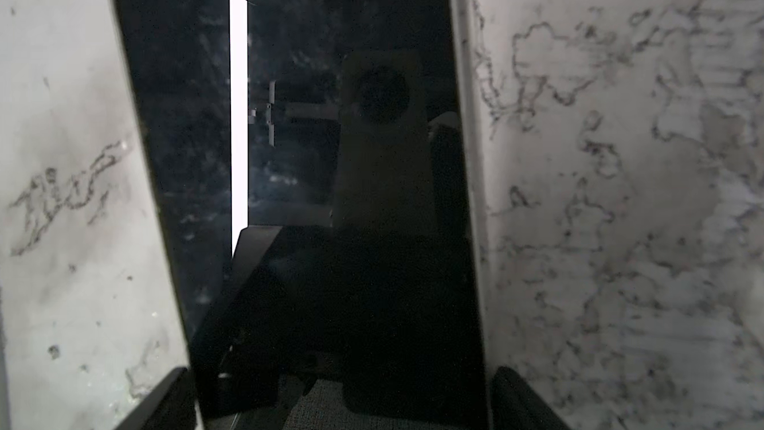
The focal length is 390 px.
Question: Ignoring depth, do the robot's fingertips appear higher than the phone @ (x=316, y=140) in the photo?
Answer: No.

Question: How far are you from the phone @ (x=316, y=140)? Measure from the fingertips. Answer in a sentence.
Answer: Measured from the fingertips, the phone @ (x=316, y=140) is 2.3 in away.

